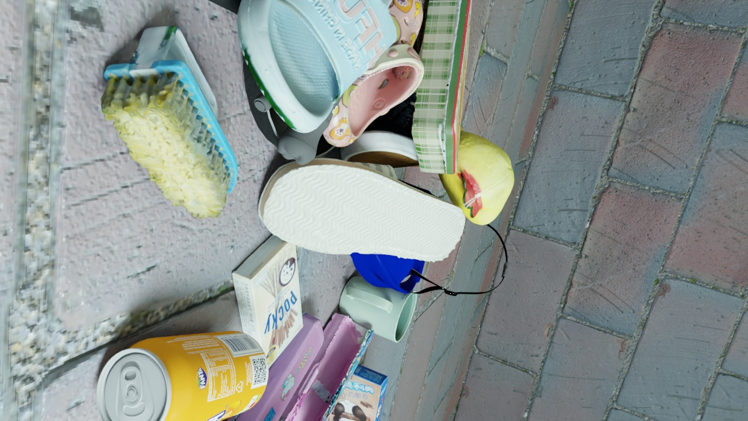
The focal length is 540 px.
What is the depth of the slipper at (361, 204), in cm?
61.8
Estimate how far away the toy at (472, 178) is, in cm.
74.2
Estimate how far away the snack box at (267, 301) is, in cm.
61.1
